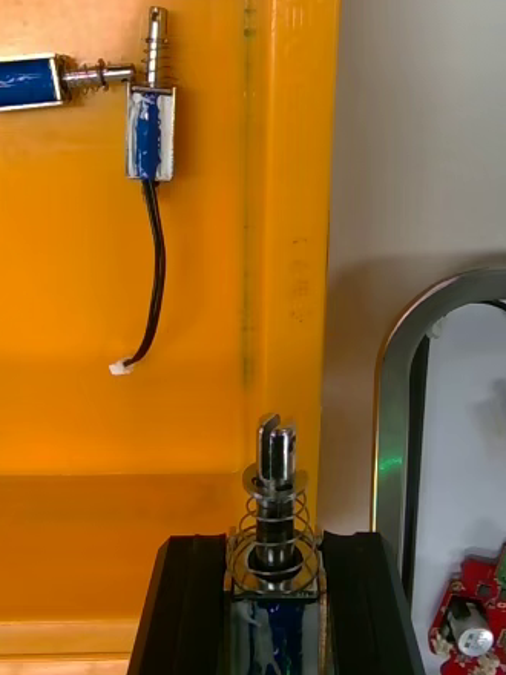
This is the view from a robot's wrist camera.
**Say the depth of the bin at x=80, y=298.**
22.5cm

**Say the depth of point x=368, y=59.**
19.1cm

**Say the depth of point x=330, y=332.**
23.4cm

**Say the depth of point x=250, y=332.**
23.1cm

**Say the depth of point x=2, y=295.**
22.4cm

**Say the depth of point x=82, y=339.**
23.2cm

